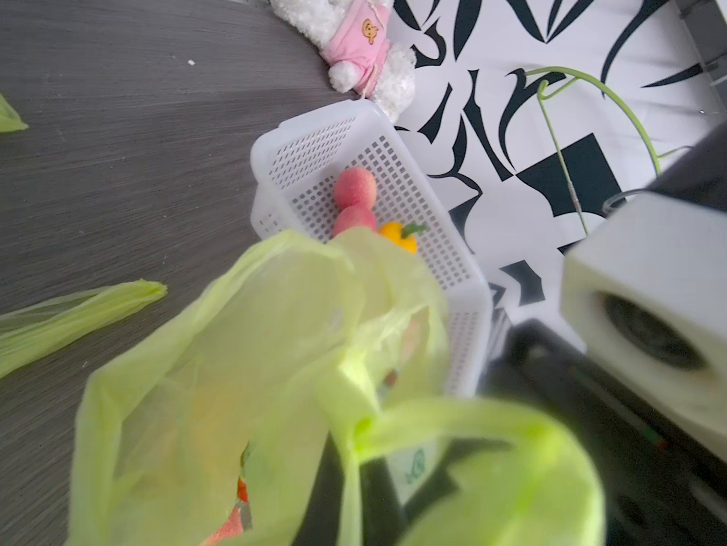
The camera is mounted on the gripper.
<question>What's the depth of the surface at (213, 132) in this frame? Use a full sentence.</question>
<answer>The surface at (213, 132) sits 36.1 cm from the camera.</answer>
<question>In this image, which is closer: the surface at (31, 237) or the surface at (382, 214)? Use a full sentence.</question>
<answer>Between the surface at (31, 237) and the surface at (382, 214), the lens is nearest to the surface at (31, 237).</answer>
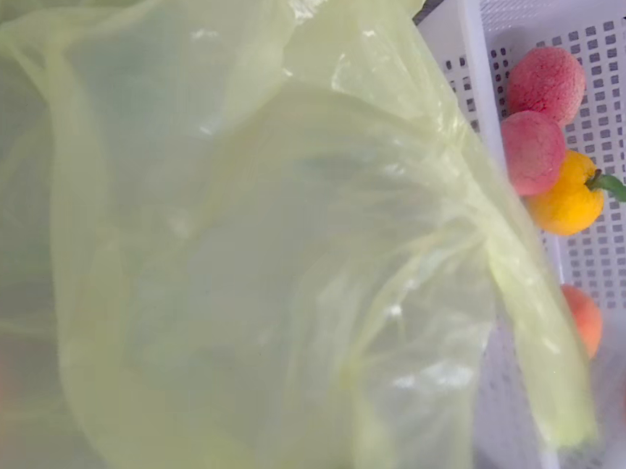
<question>What's the depth of the surface at (585, 47) in this frame? Use a full sentence.</question>
<answer>The surface at (585, 47) sits 39.3 cm from the camera.</answer>
<question>In this image, which is closer: the surface at (599, 149) or the surface at (453, 37)? Use a full sentence.</question>
<answer>Between the surface at (599, 149) and the surface at (453, 37), the lens is nearest to the surface at (453, 37).</answer>
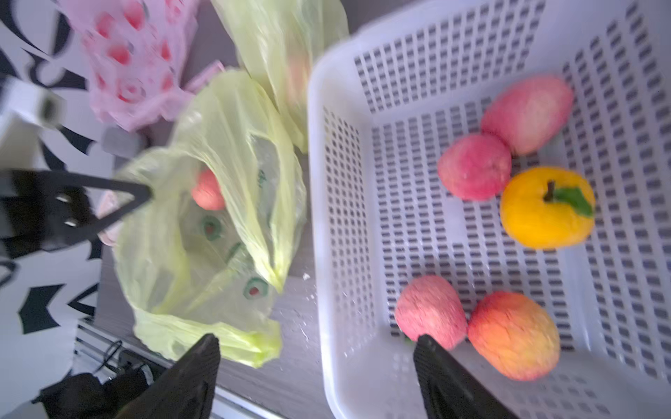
<question>What's the depth of the surface at (315, 405) in this frame? Use a full sentence.</question>
<answer>The surface at (315, 405) sits 32.1 cm from the camera.</answer>
